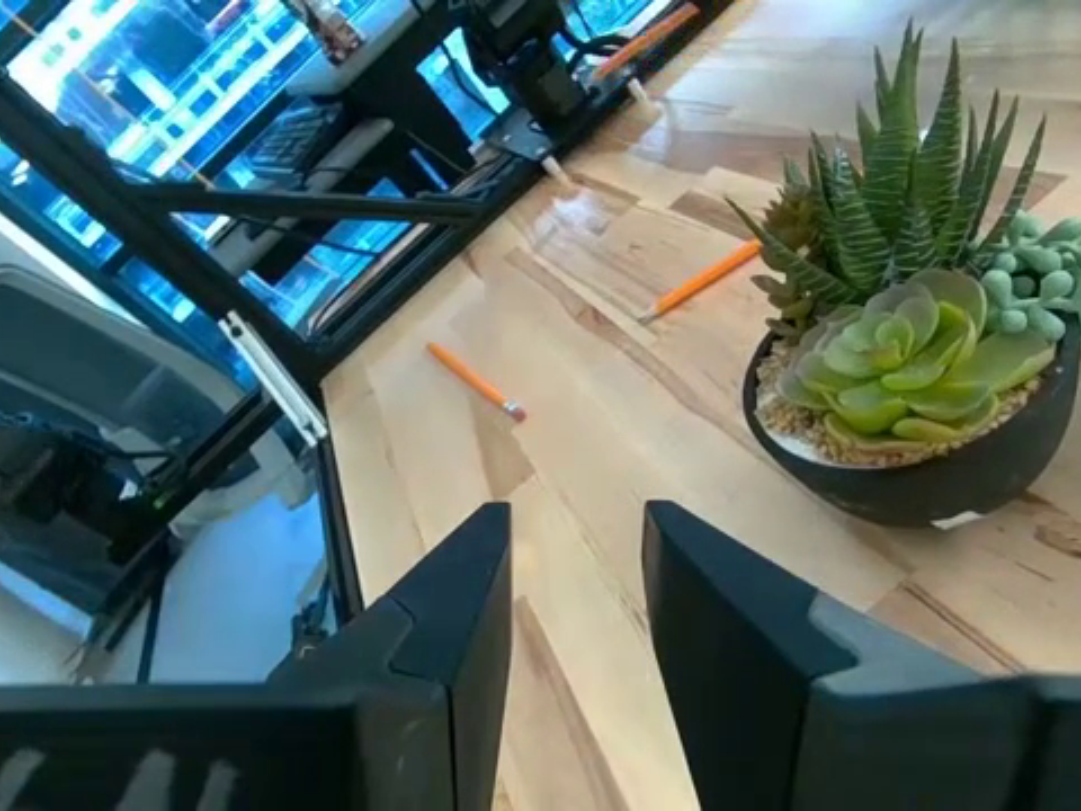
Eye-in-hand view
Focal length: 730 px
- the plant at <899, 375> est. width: 2.4 inches
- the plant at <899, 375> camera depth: 8.3 inches
